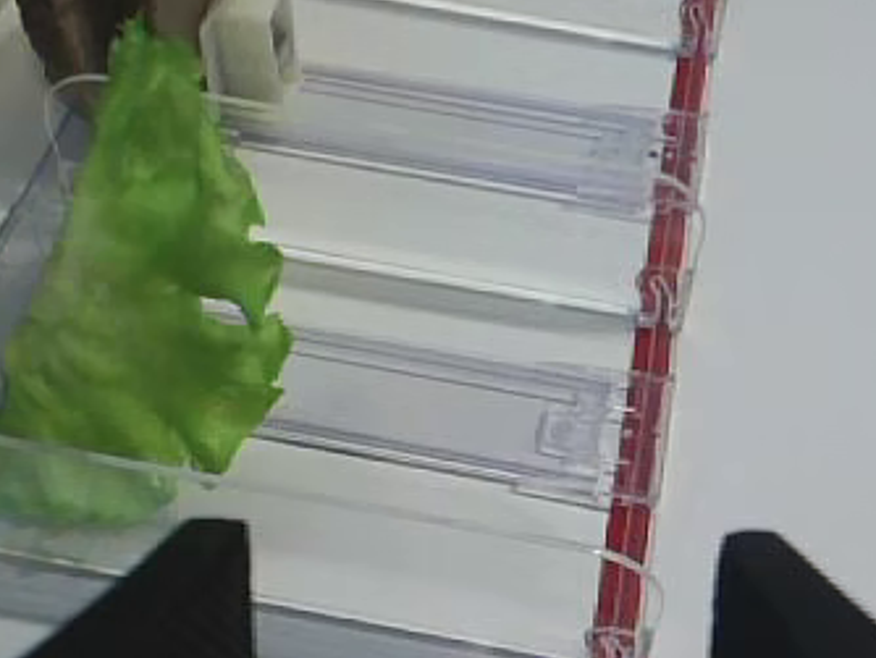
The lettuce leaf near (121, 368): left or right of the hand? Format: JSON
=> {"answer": "left"}
